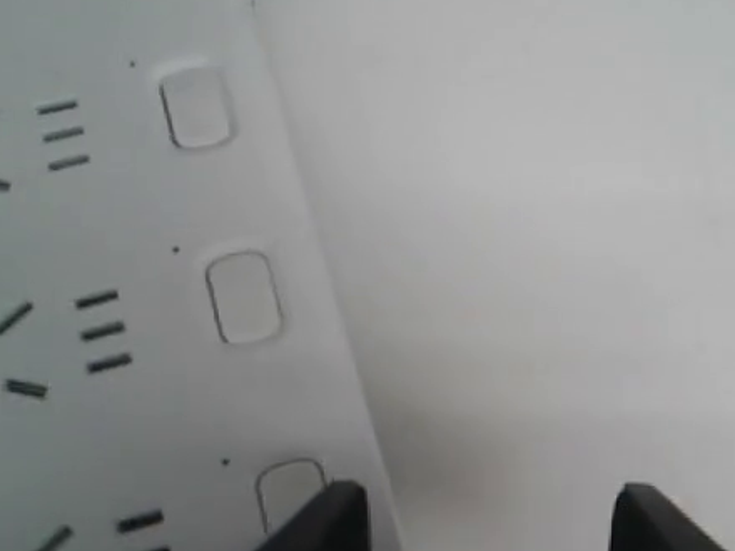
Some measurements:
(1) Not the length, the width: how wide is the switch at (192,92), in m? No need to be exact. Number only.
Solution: 0.01
